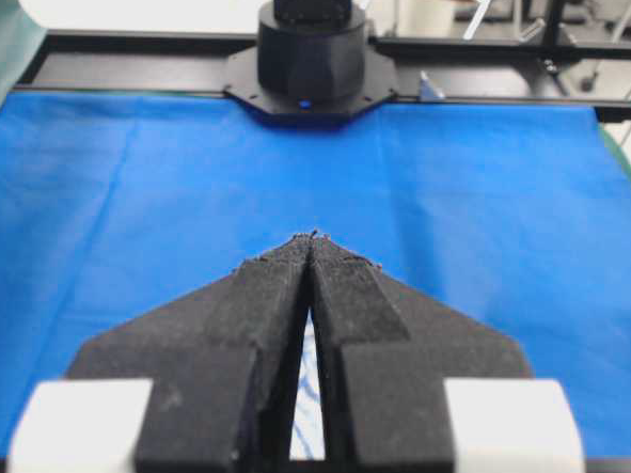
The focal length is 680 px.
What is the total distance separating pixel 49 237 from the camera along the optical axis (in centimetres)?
62.7

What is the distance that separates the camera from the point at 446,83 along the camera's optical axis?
88.1 cm

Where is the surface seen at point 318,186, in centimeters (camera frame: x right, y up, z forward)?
(0.3, 5.2, 70.2)

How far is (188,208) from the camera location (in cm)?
66.9

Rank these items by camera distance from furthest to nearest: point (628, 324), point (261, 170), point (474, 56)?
point (474, 56)
point (261, 170)
point (628, 324)

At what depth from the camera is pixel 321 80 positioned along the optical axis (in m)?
0.779

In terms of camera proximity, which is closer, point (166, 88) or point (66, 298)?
point (66, 298)

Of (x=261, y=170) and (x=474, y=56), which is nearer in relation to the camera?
(x=261, y=170)

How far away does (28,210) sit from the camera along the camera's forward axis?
0.660 meters

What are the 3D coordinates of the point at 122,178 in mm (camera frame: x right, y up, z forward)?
(-203, 60, 708)

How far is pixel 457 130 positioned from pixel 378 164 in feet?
0.397

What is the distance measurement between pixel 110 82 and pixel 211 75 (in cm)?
12.9

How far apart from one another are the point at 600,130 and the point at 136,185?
0.529 metres

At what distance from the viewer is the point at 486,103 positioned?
82.1 centimetres

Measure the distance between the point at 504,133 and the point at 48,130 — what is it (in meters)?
0.524

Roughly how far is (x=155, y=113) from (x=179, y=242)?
241 millimetres

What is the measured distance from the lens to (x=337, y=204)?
0.681 m

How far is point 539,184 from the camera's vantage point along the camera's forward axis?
0.719m

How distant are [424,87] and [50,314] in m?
0.772

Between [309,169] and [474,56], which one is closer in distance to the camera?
[309,169]

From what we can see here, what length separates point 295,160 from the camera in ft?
2.409

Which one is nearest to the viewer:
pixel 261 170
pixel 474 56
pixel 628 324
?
pixel 628 324

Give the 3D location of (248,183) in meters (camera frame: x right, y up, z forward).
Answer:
(-0.070, 0.056, 0.707)
